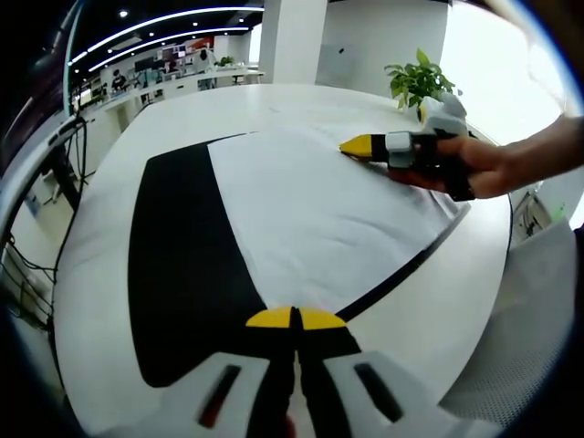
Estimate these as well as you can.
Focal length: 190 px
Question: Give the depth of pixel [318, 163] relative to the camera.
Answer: around 24.7 cm

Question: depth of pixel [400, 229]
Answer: around 17.6 cm

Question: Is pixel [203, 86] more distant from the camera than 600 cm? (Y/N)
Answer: N

